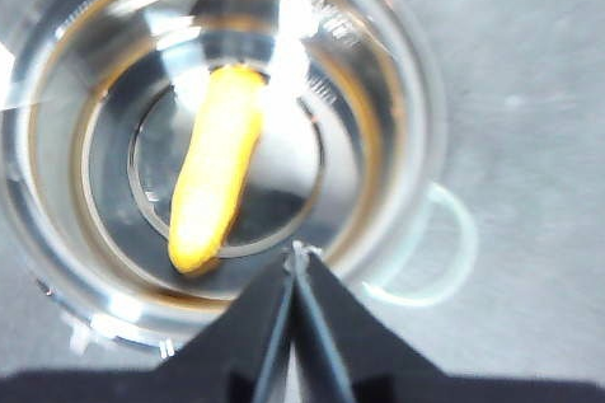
To fit around the yellow corn, the fingers should spread 39 millimetres.
Judging from the image, the yellow corn is about 133 millimetres long.
